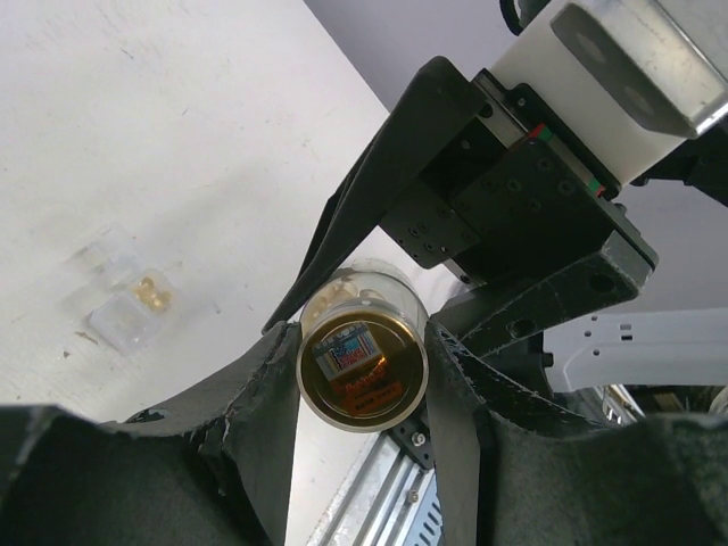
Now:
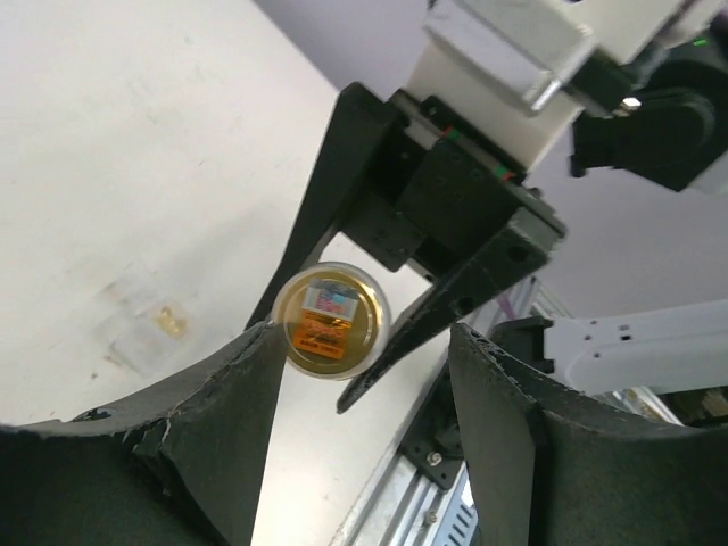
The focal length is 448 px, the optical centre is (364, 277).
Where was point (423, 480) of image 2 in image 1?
[406, 460]
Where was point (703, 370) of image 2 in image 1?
[697, 375]
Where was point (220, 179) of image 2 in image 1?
[205, 132]
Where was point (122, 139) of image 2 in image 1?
[93, 76]
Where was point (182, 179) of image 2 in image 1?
[163, 129]
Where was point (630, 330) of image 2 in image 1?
[632, 330]
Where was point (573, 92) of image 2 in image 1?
moved
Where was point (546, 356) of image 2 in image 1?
[545, 349]
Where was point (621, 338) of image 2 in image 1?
[622, 337]
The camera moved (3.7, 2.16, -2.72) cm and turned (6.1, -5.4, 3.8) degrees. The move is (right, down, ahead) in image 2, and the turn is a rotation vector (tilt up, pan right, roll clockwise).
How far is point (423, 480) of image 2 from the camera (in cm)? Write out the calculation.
Same point in image 1: (406, 460)
Lens distortion: small
Corrected for the turn = (406, 460) rotated by (-6.1, 5.4, -3.8) degrees = (467, 517)
Disparity in x = 467 - 423 = 44 px
Pixels from centre = 467 - 364 = 103 px
Depth = (focal length * move right - pixels from centre * move ahead) / disparity = (448 * 3.7 - 103 * (-2.72)) / 44 = (1657.6 - (-280.16)) / 44 = 1937.76 / 44 = 44.0 cm
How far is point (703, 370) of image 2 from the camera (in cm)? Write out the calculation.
Same point in image 1: (697, 375)
Lens distortion: small
Corrected for the turn = (697, 375) rotated by (-6.1, 5.4, -3.8) degrees = (787, 410)
Disparity in x = 787 - 703 = 84 px
Pixels from centre = 787 - 364 = 423 px
Depth = (focal length * move right - pixels from centre * move ahead) / disparity = (448 * 3.7 - 423 * (-2.72)) / 84 = (1657.6 - (-1150.56)) / 84 = 2808.16 / 84 = 33.4 cm
